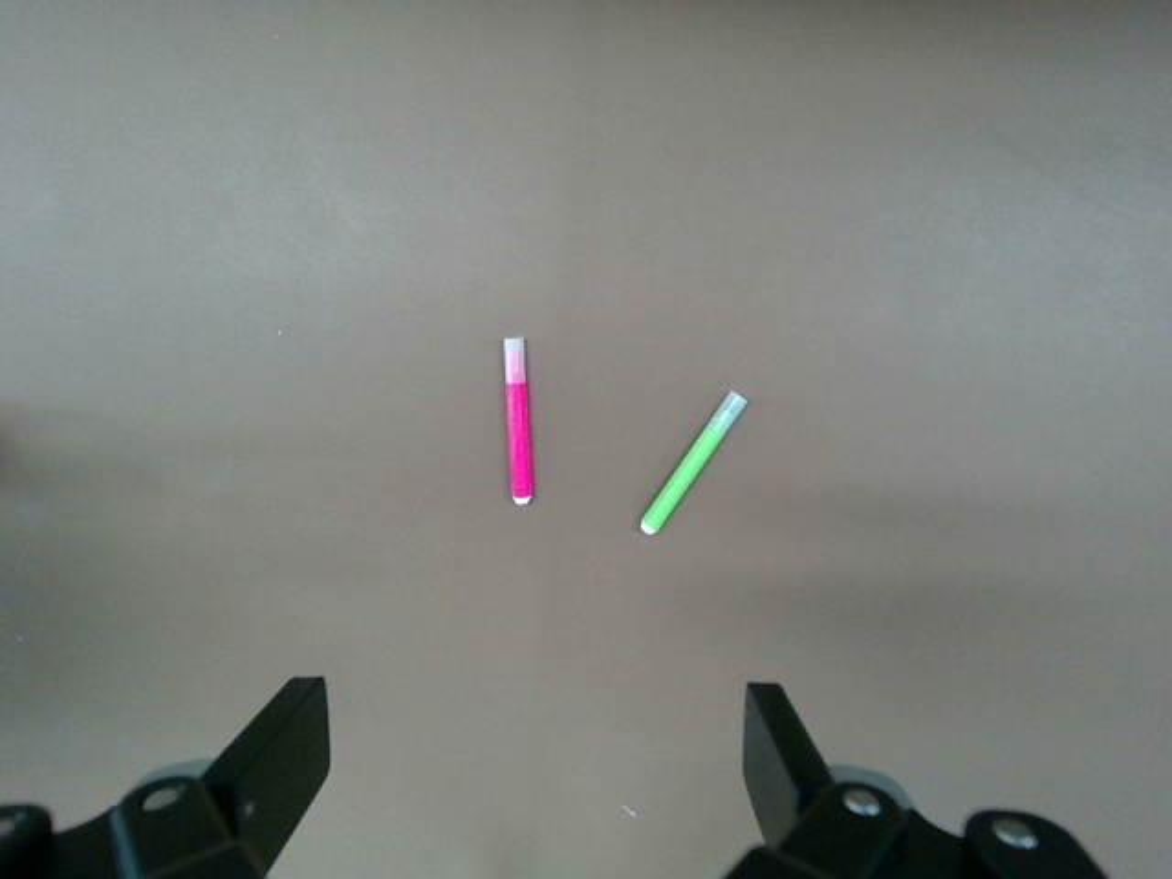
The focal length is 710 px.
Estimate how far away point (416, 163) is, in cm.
54.1
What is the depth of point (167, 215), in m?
0.554
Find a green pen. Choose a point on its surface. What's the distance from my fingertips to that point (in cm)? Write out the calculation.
Where the fingertips would meet: at (543, 700), depth ≈ 16.4 cm
Green pen: at (715, 431), depth ≈ 56.0 cm
Forward = object depth - fingertip depth = 56.0 - 16.4 = 39.6 cm
Right of the fingertips ≈ 10.9 cm
Down from the fingertips ≈ -6.9 cm
Straight-line distance = sqrt(forward^2 + right^2 + down^2) = sqrt(39.6^2 + 10.9^2 + (-6.9)^2) = 41.6 cm
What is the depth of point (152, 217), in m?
0.554
